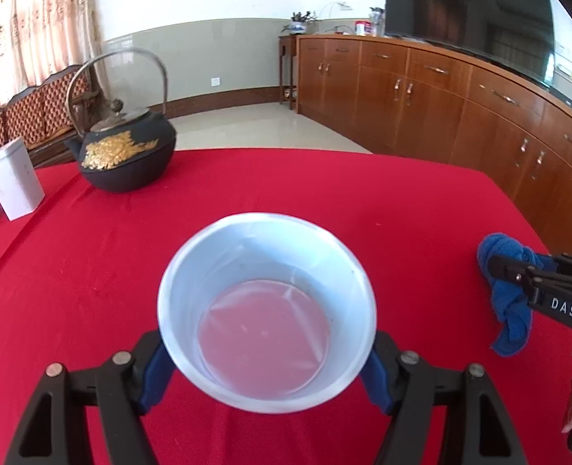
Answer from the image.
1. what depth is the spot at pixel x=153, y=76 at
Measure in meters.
1.784m
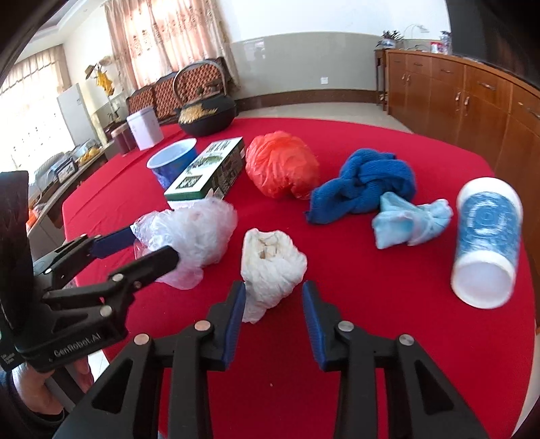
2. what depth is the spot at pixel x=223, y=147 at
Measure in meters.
0.254m
